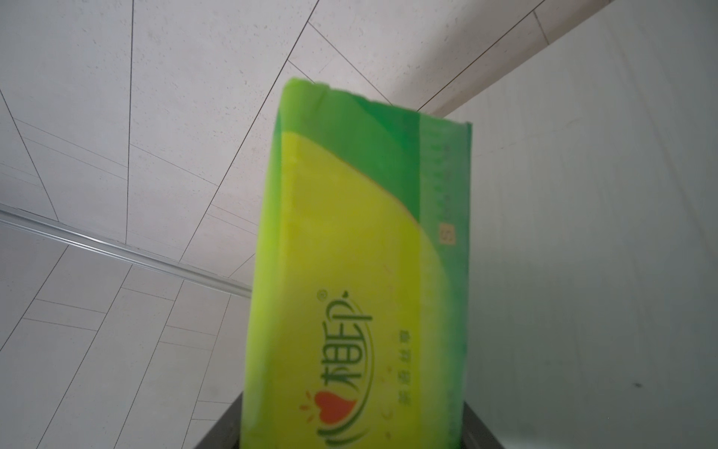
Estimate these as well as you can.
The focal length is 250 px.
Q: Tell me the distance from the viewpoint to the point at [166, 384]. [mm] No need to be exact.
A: 636 mm
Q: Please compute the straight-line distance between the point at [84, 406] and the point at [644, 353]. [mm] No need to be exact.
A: 874 mm
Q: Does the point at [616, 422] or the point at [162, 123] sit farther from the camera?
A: The point at [162, 123]
